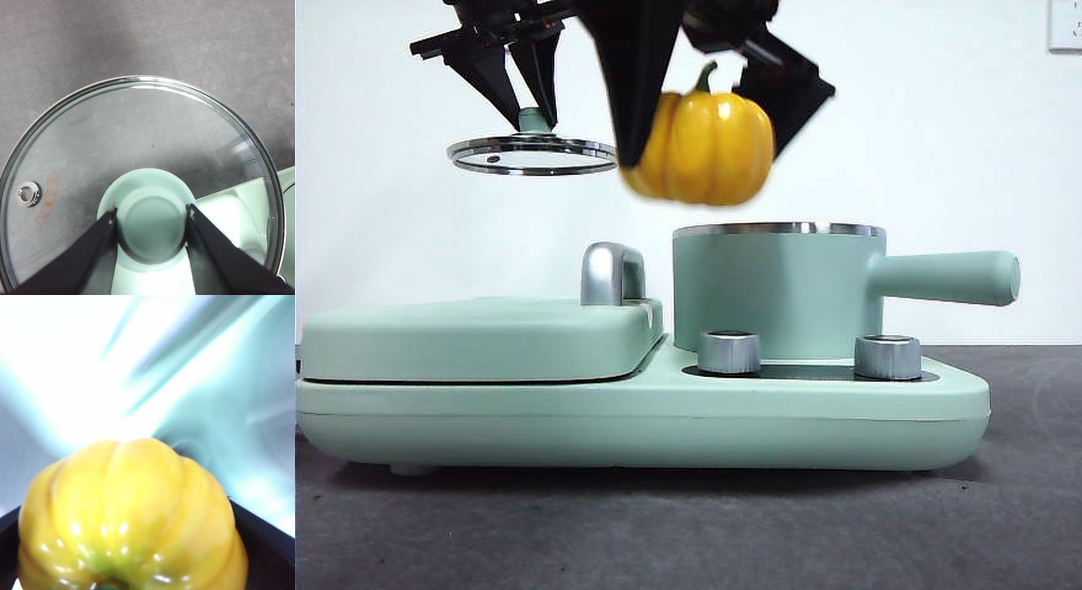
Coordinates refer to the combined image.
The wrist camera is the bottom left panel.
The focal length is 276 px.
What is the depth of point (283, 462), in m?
0.199
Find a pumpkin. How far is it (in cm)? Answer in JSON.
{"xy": [131, 520], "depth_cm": 7.9}
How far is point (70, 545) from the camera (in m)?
0.083
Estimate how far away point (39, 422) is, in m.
0.195
